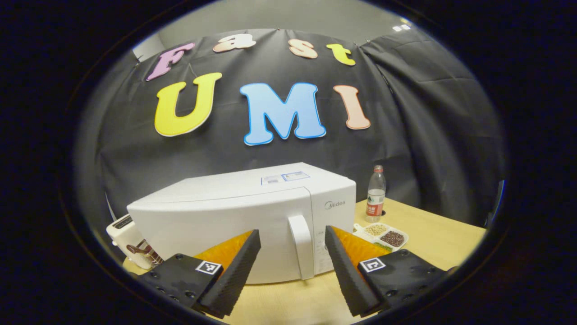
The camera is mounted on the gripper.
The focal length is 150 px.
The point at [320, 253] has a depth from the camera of 21 cm.
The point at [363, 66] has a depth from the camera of 75 cm.
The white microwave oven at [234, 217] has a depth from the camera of 17 cm.
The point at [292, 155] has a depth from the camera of 62 cm.
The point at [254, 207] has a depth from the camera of 17 cm.
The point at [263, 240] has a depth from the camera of 18 cm.
